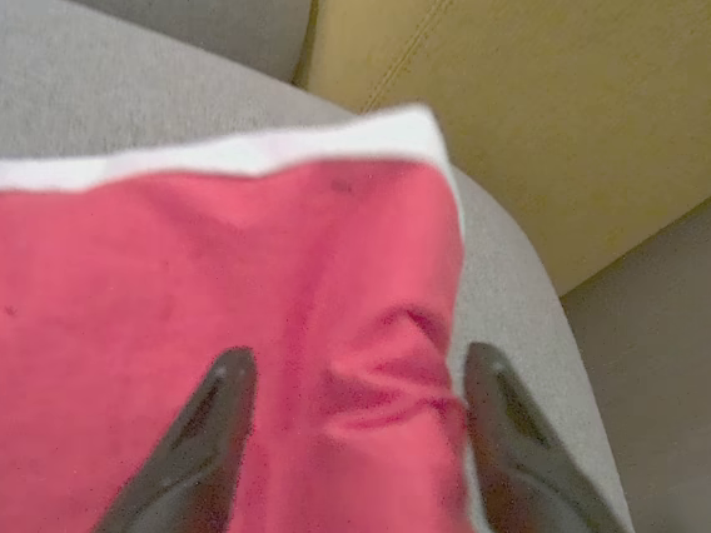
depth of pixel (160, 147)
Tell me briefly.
I'd say 8.3 inches.
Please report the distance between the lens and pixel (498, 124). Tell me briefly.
I'd say 15.6 inches.
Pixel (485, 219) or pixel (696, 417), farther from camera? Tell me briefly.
Pixel (696, 417) is deeper.
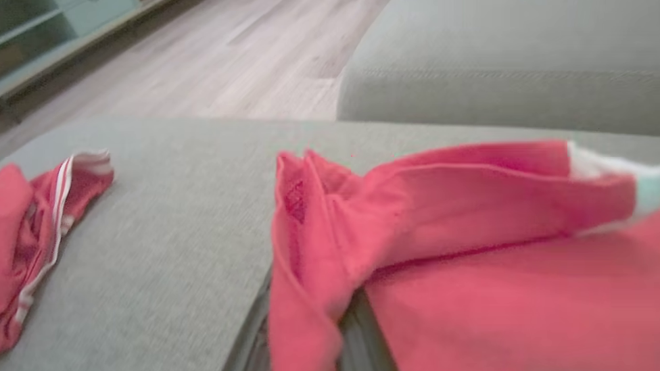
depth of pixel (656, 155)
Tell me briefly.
I'd say 8.6 inches.
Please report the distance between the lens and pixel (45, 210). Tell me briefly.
I'd say 9.1 inches.
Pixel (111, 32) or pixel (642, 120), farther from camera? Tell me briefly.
Pixel (111, 32) is deeper.
